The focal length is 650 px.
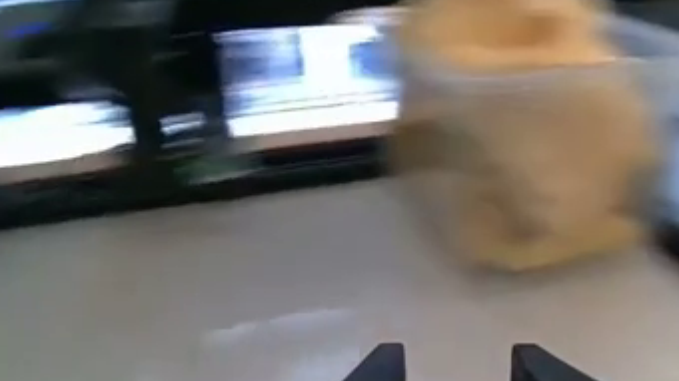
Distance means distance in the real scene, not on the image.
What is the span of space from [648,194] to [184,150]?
1.278 ft

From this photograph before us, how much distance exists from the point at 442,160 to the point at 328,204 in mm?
160

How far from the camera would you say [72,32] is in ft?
1.716

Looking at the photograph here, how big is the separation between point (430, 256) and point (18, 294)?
292mm

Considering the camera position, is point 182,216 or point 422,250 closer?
point 422,250

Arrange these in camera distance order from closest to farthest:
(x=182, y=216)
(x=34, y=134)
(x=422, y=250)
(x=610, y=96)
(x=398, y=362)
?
(x=398, y=362), (x=610, y=96), (x=422, y=250), (x=182, y=216), (x=34, y=134)

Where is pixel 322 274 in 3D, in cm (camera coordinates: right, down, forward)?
(-1.1, 6.1, 46.9)

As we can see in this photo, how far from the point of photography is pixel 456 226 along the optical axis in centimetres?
44.7

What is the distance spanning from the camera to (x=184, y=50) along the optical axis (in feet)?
2.953

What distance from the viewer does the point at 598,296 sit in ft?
1.353

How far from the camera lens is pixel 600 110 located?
0.381m

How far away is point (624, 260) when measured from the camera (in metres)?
0.449

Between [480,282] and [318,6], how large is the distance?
56.3 cm

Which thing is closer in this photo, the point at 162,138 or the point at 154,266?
the point at 154,266

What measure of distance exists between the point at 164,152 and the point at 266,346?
251 mm

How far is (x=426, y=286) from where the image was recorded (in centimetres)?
44.3

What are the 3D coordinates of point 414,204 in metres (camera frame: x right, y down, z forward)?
(0.062, 0.012, 0.532)

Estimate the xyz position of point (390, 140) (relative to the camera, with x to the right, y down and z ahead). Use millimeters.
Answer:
(46, -43, 578)

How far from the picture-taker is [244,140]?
0.677m

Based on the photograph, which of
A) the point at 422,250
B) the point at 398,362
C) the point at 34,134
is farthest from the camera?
the point at 34,134

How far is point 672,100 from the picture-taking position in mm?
385

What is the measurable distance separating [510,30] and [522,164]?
3.68 inches

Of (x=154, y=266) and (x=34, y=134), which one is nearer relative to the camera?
(x=154, y=266)
